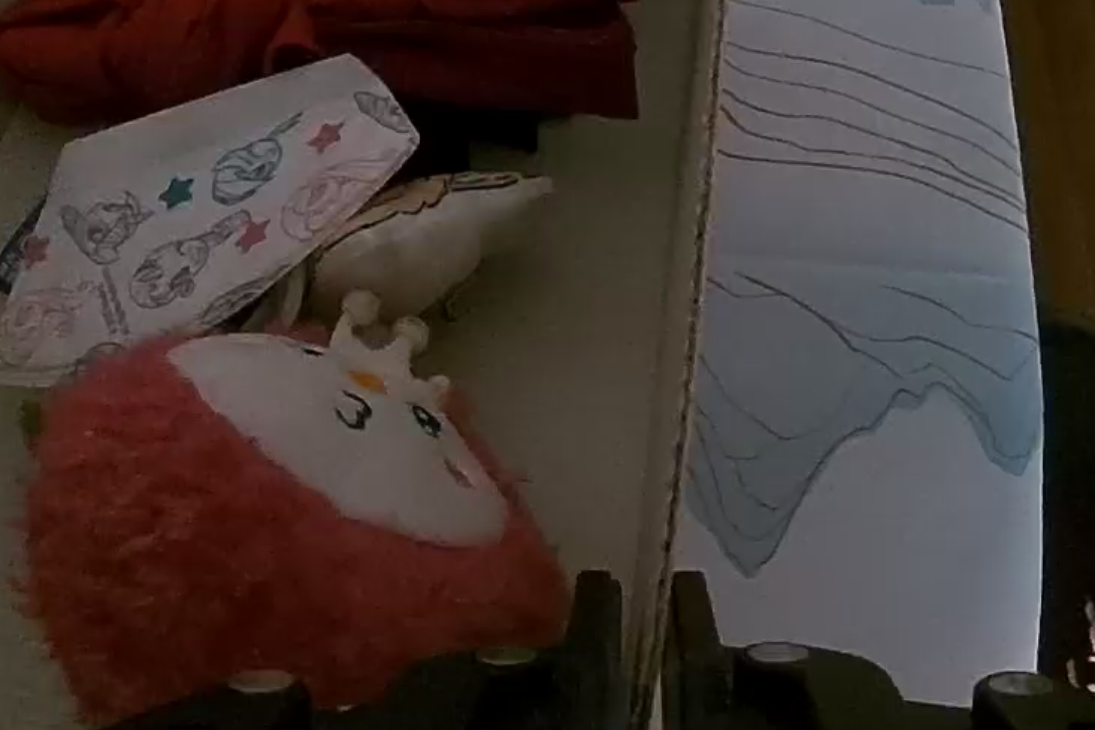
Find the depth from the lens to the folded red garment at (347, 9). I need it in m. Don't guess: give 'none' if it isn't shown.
0.243

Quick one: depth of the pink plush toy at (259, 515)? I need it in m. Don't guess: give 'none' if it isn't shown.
0.149

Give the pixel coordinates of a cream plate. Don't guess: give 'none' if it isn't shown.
none

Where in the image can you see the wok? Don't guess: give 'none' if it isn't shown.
none

